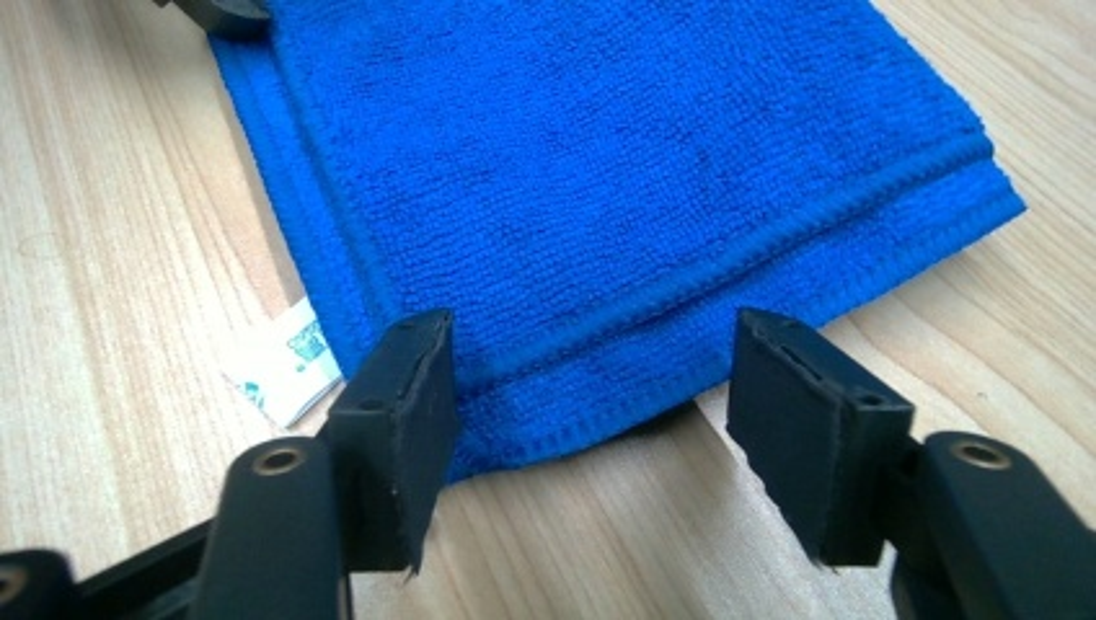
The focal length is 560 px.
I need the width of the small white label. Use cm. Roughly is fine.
About 2 cm.

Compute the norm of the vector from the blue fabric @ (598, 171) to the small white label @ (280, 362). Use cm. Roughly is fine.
I'd say 8 cm.

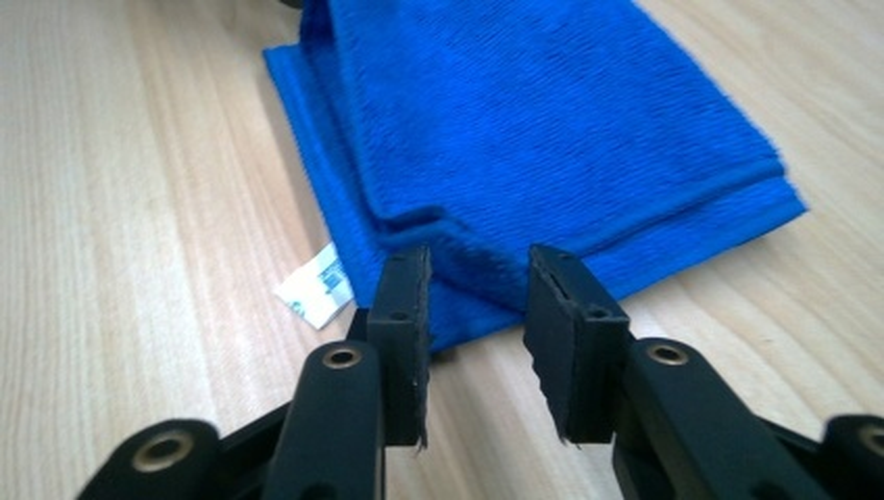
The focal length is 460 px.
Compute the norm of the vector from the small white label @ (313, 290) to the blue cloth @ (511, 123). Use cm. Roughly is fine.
I'd say 9 cm.

